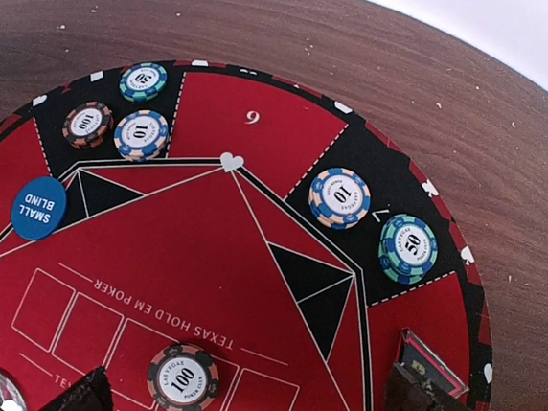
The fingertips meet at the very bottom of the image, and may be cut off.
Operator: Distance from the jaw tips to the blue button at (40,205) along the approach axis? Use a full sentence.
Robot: The fingertips would draw even with the blue button at (40,205) after a forward move of 12.3 cm.
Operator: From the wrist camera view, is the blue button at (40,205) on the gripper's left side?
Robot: Yes.
